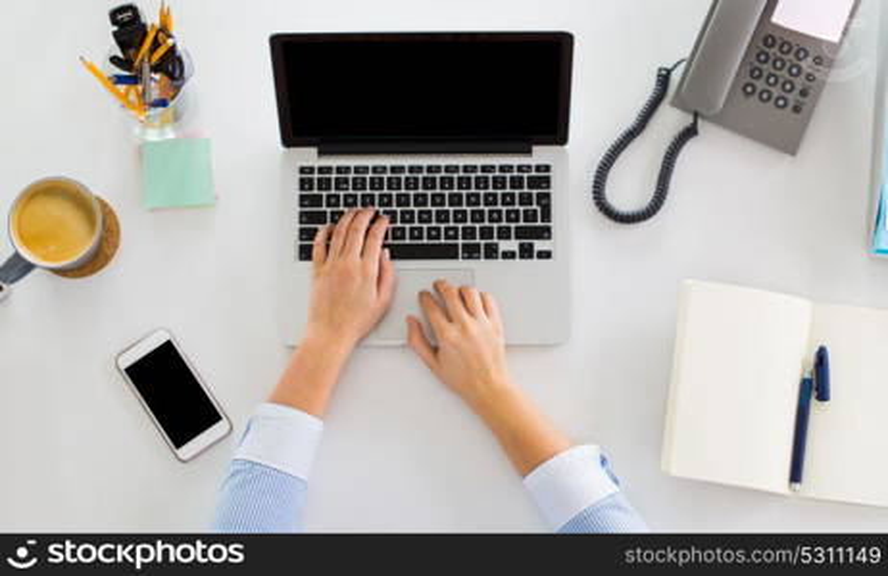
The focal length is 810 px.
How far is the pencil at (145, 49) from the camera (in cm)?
94.8
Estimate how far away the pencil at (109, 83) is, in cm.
95.9
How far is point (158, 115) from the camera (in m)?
1.011
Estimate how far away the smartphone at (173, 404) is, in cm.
98.0
